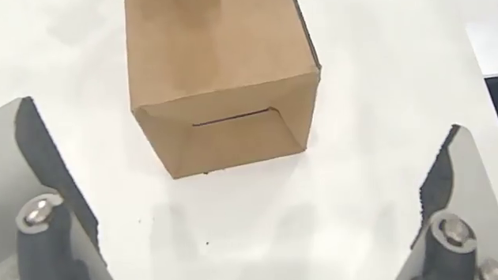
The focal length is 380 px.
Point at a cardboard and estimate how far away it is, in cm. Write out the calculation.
Position in the image: (223, 66)
Endpoints: (130, 96), (308, 33)
Apparent span = sqrt((308 - 130)**2 + (96 - 33)**2) = 189 px
Real span ~ 8.3 cm
Depth = focal length * real span / apparent span = 380 * 8.3 / 189 = 16.7 cm
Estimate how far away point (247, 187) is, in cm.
21.8
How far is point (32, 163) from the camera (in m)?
0.09
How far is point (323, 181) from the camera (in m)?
0.22
